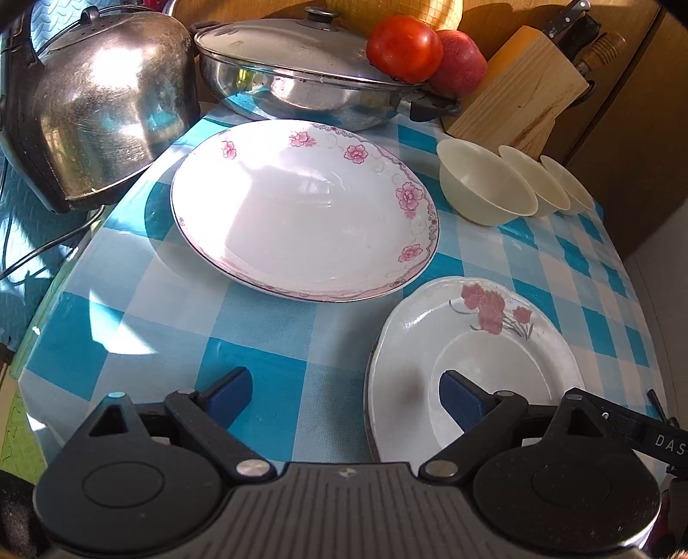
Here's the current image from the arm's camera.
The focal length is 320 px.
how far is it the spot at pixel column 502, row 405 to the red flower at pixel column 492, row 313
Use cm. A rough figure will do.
Roughly 14 cm.

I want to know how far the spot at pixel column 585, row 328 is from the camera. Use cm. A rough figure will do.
About 27 cm from the camera.

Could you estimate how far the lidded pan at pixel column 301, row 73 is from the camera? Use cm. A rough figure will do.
It's 21 cm away.

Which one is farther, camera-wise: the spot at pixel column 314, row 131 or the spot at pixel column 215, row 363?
The more distant is the spot at pixel column 314, row 131.

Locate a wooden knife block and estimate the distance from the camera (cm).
column 520, row 90, 32 cm

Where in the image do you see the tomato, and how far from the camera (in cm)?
column 404, row 47, 20 cm

